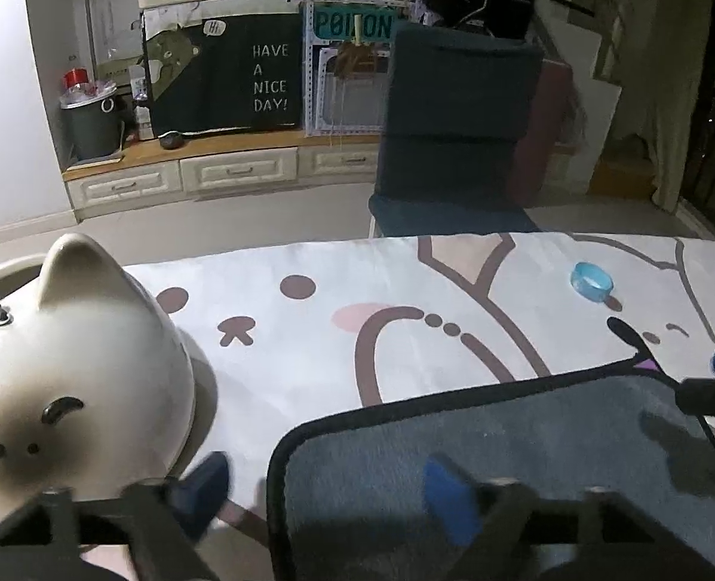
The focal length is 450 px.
What distance is the spot at 584,226 from the camera at? A rough figure will do. Write numbers in words.

one hundred ninety-nine centimetres

What's the distance to the spot at 89,209 from the camera position? A rough figure will do. Write numbers in words.

one hundred sixty-seven centimetres

I need the depth offset of the spot at 643,103 relative to the spot at 97,576, please. A rough figure will do. Write numbers in words.

two hundred twenty-five centimetres

Find the depth of the spot at 455,199. A rough figure will do. Write numbers in words.

one hundred nine centimetres

How long would a straight line from the spot at 643,103 to the spot at 89,209 be? A rough figure will do. Write numbers in words.

three hundred twenty centimetres

